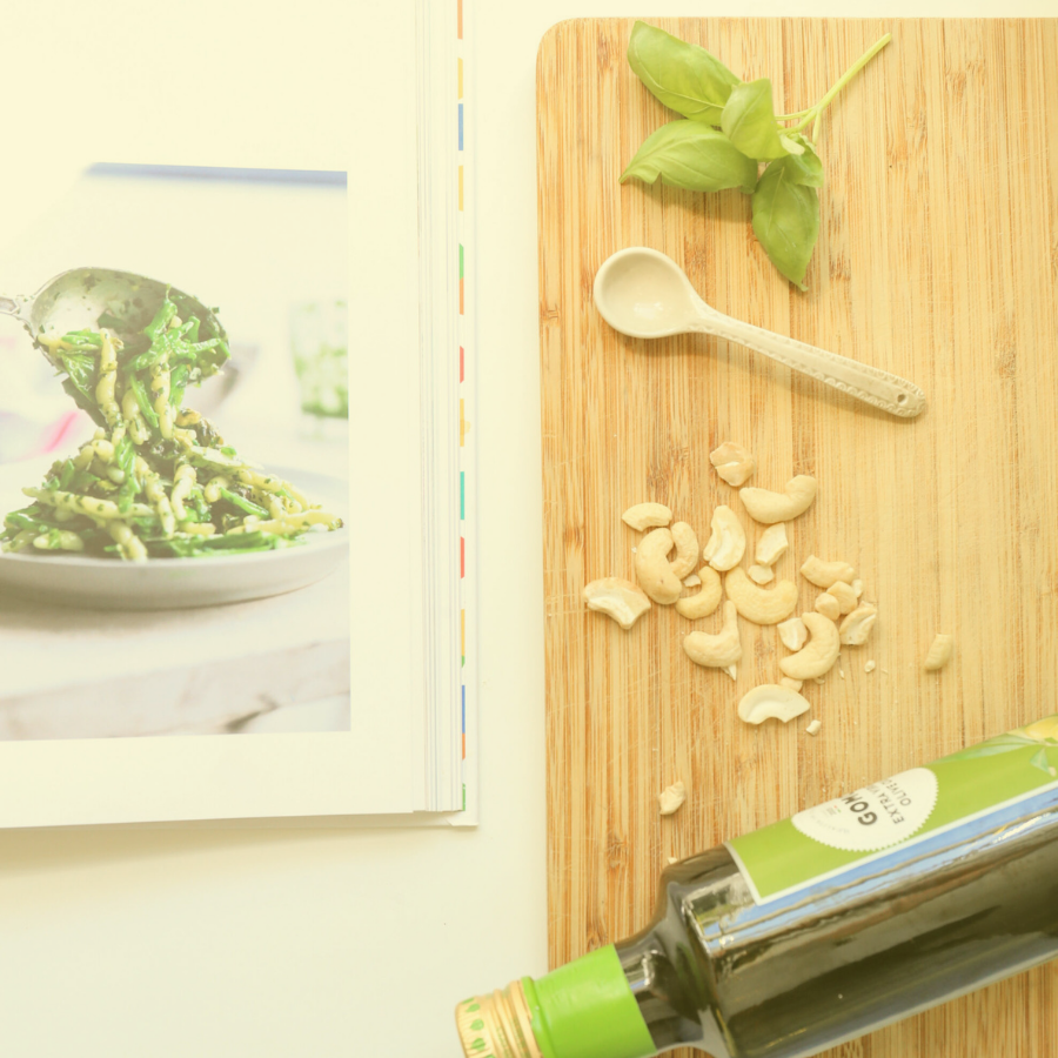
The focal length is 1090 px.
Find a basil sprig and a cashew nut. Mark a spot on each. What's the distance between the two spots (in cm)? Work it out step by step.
Basil sprig: at (734, 142), depth ≈ 36.9 cm
Cashew nut: at (761, 598), depth ≈ 38.3 cm
Difference across the image ≈ 15.6 cm
Depth difference = 38.3 − 36.9 = 1.4 cm
Total distance = √(difference across the image² + depth difference²) = √(15.6² + 1.4²) = 15.7 cm
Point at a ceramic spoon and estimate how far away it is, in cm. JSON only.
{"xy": [680, 309], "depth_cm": 38.5}
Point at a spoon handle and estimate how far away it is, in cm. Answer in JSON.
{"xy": [825, 366], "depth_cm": 38.0}
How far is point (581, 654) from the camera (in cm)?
38.6
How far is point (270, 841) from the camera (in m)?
0.393
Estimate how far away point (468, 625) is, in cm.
39.2
